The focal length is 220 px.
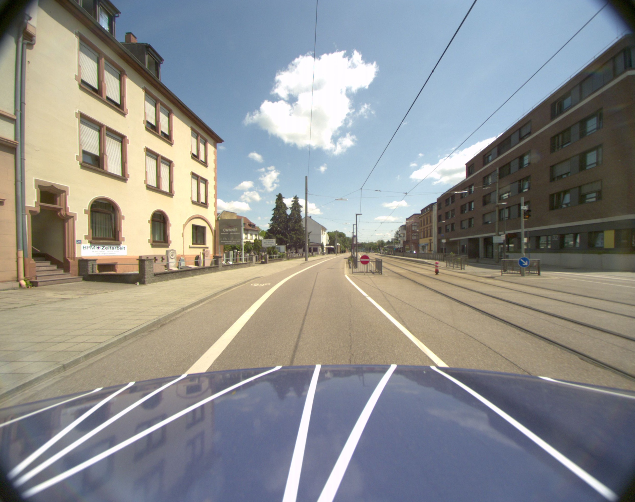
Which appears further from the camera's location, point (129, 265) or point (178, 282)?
point (129, 265)

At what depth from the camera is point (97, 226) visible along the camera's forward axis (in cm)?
1073

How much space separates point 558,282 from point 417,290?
300 inches

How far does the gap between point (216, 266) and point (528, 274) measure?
64.3 feet

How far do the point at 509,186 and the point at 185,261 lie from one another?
38521mm

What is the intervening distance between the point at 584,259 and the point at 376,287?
21187 mm

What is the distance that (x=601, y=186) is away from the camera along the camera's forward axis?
18128 millimetres

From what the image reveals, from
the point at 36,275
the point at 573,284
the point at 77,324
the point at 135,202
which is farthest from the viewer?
the point at 135,202

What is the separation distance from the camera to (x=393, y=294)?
8.19 m

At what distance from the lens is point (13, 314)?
5381mm

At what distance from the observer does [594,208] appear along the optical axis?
18.6 m

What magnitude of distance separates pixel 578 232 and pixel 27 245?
35834mm

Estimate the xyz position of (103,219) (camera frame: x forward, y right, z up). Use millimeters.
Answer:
(10917, -10560, 1680)

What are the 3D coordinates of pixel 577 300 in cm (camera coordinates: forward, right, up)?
(730, 846, -153)

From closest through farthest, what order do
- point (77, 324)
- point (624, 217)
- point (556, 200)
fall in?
1. point (77, 324)
2. point (624, 217)
3. point (556, 200)

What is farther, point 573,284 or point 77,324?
point 573,284

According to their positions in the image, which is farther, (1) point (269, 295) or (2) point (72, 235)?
(2) point (72, 235)

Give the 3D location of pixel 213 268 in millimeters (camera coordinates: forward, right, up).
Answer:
(13874, -6543, -955)

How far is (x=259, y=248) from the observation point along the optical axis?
1176 inches

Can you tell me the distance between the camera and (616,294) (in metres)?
7.94

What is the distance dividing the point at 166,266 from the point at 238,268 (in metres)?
5.38

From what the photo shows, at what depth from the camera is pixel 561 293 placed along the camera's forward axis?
8.45 meters

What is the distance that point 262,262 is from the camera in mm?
24246
